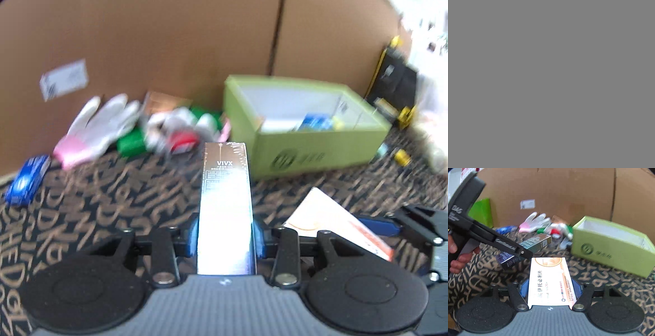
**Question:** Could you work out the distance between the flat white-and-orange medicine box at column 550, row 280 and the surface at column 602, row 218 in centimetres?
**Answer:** 35.8 cm.

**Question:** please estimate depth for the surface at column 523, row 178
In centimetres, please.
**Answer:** 32.8 cm.

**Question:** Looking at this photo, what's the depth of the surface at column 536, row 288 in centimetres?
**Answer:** 9.2 cm.

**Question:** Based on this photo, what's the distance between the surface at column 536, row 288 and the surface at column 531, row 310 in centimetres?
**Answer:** 4.1 cm.

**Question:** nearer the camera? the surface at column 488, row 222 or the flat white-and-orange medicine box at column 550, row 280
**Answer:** The flat white-and-orange medicine box at column 550, row 280.

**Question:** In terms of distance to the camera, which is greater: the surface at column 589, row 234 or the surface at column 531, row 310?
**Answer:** The surface at column 589, row 234.

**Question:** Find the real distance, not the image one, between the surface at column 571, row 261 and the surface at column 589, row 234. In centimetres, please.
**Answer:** 8.4 cm.

